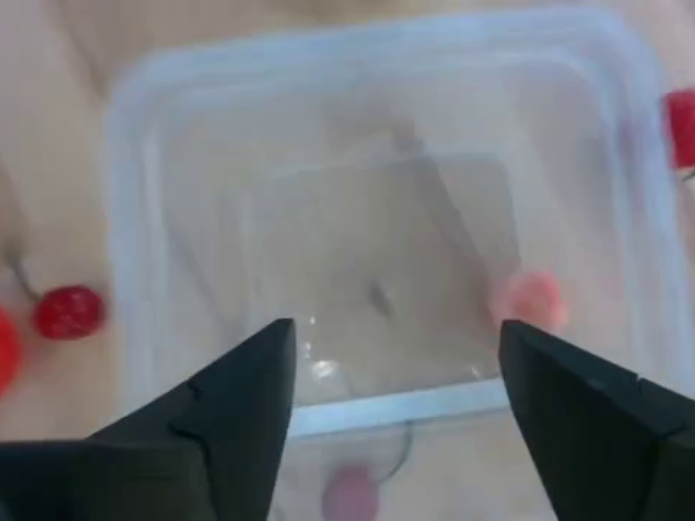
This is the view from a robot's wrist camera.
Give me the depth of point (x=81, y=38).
About 22.7 cm.
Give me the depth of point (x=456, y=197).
About 21.6 cm.
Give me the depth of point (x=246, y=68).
About 22.1 cm.
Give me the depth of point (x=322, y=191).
About 21.9 cm.
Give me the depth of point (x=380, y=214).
About 21.7 cm.
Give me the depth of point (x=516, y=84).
About 21.6 cm.
